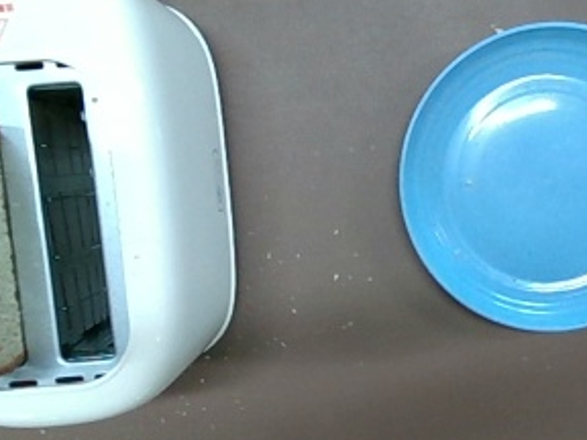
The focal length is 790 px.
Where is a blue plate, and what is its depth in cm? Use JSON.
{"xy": [551, 159], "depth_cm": 52.4}
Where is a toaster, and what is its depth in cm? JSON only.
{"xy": [94, 78], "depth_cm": 35.8}
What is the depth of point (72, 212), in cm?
40.1
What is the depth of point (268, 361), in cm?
54.0
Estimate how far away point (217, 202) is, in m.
0.47
